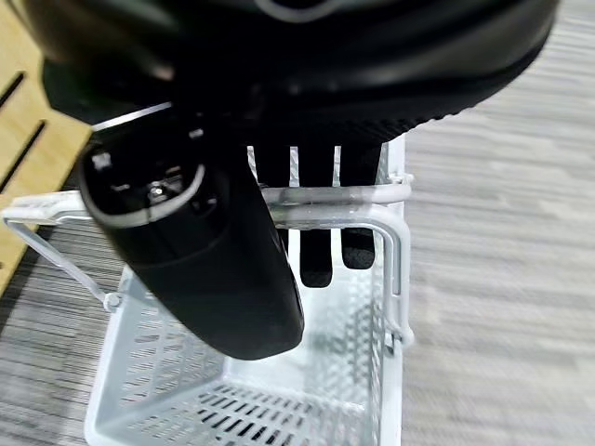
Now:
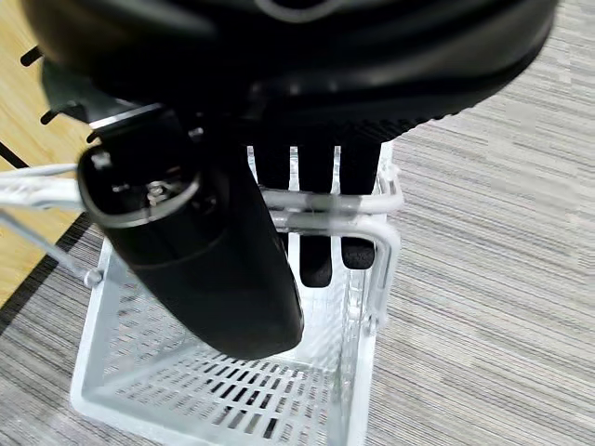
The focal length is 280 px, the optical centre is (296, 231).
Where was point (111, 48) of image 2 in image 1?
on the gripper
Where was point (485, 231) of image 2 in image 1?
[429, 199]
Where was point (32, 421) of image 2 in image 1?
out of view
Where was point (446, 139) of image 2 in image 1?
hidden
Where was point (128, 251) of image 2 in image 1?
on the gripper
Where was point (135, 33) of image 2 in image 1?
on the gripper
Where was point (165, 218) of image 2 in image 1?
on the gripper
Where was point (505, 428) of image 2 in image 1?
[484, 376]
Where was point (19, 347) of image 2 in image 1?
out of view
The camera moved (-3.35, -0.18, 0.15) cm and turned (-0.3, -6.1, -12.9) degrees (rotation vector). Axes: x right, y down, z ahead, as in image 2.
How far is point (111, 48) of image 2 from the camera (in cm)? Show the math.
Same point in image 1: it moves with the camera, so can't triangulate
Depth: about 4.6 cm
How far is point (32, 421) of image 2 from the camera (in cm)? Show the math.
Same point in image 1: out of view, so can't triangulate
Depth: about 53.8 cm
